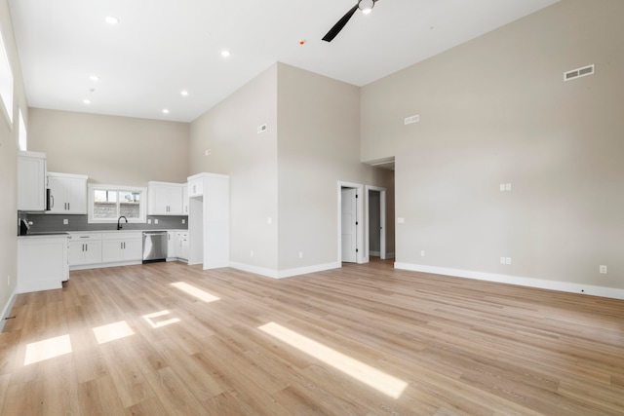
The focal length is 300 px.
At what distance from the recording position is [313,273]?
6348 mm

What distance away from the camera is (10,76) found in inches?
167

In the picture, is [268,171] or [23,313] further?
[268,171]

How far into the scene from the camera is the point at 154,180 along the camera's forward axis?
9125 mm

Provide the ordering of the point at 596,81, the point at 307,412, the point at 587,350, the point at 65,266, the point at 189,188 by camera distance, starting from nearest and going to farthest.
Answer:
the point at 307,412 < the point at 587,350 < the point at 596,81 < the point at 65,266 < the point at 189,188

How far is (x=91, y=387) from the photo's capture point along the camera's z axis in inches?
83.4

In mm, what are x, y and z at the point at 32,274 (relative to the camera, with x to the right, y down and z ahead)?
(-4657, 1105, 5027)

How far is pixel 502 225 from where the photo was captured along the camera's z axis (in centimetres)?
527

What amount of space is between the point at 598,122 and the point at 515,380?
434cm

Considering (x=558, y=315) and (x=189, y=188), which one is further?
(x=189, y=188)

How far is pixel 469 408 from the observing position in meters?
1.85

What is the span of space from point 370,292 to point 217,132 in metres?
5.88

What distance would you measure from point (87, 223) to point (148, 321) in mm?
6056

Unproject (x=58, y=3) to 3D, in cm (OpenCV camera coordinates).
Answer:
(-351, -284, 418)

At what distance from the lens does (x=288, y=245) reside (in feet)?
19.9

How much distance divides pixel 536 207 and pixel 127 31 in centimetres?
722

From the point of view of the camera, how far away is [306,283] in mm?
5355

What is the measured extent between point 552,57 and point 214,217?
7.06 meters

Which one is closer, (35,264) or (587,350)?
(587,350)

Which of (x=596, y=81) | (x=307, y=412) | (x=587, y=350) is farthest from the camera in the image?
(x=596, y=81)

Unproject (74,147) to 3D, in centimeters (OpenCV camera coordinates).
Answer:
(-635, -162, 807)

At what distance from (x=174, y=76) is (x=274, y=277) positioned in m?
4.78

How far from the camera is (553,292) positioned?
4.56 meters
